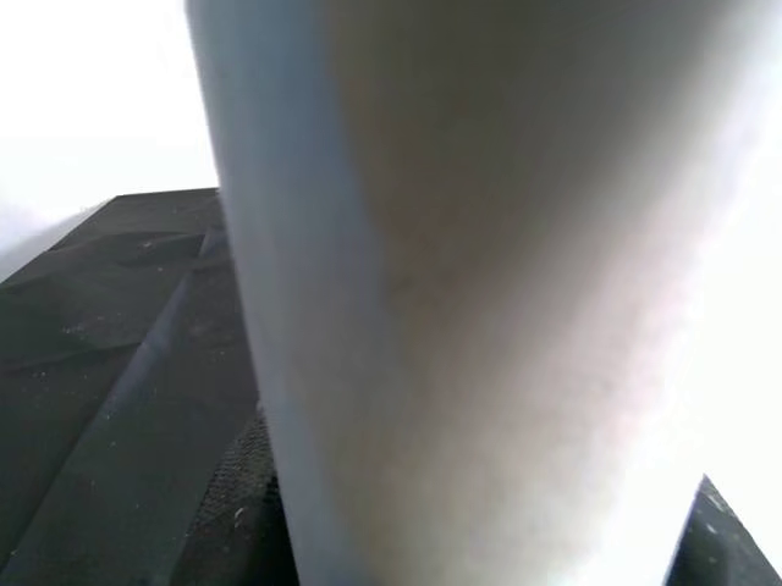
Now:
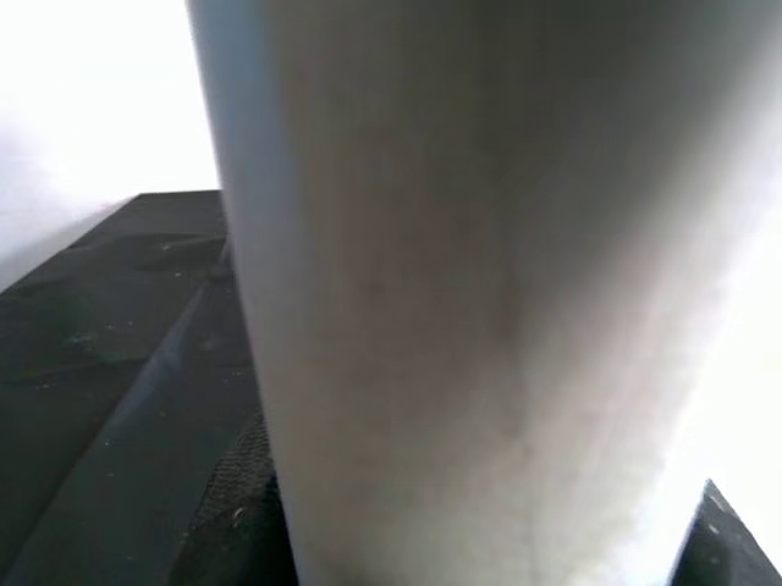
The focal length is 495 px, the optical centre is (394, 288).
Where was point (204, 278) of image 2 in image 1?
[185, 270]
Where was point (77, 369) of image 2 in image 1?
[74, 355]
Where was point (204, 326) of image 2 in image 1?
[188, 311]
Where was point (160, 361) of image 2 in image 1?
[150, 344]
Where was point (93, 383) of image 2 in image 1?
[90, 366]
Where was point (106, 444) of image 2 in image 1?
[108, 415]
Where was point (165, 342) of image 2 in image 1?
[153, 327]
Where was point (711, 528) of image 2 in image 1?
on the gripper
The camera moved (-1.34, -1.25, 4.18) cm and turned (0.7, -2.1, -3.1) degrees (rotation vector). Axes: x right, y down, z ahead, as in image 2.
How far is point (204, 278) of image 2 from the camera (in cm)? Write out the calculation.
In image 1: (185, 270)
Lens distortion: small
Corrected for the turn = (185, 270) rotated by (-0.7, 2.1, 3.1) degrees = (207, 266)
Shift in y = 266 - 278 = -12 px
Pixels from centre = 266 - 288 = -22 px
Depth = (focal length * move down - pixels from centre * move ahead) / shift = (495 * (-1.25) - (-22) * 4.18) / (-12) = (-618.75 - (-91.96)) / (-12) = -526.79 / (-12) = 43.9 cm
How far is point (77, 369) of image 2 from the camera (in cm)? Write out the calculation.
In image 1: (74, 355)
Lens distortion: small
Corrected for the turn = (74, 355) rotated by (-0.7, 2.1, 3.1) degrees = (95, 343)
Shift in y = 343 - 369 = -26 px
Pixels from centre = 343 - 288 = 55 px
Depth = (focal length * move down - pixels from centre * move ahead) / shift = (495 * (-1.25) - 55 * 4.18) / (-26) = (-618.75 - 229.9) / (-26) = -848.65 / (-26) = 32.6 cm
